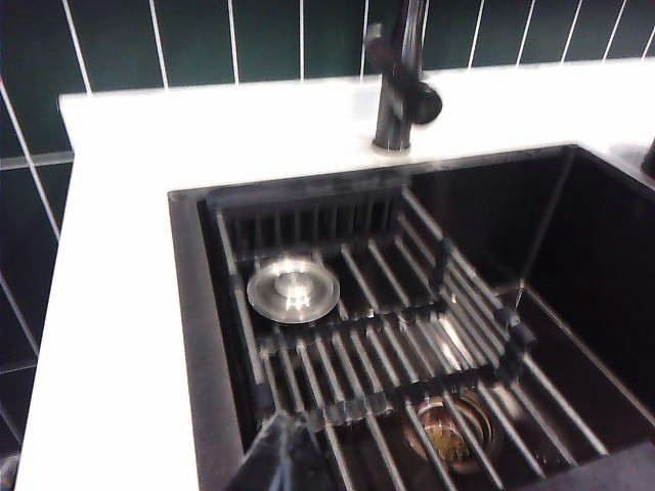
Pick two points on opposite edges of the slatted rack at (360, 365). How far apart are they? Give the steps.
Physical size ≈ 19.6 cm
Edge pixels: (251, 376), (511, 311)
Apparent size = sqrt((511 - 251)^2 + (376 - 311)^2) = 268 px
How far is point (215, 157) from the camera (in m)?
0.527
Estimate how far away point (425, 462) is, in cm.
46.5
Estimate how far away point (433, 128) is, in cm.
61.9
